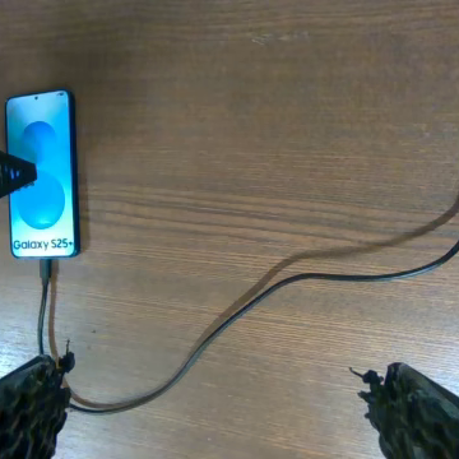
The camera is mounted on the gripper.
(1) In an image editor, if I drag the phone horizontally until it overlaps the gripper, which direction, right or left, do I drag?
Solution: Right.
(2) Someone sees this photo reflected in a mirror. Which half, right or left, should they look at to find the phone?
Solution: Right.
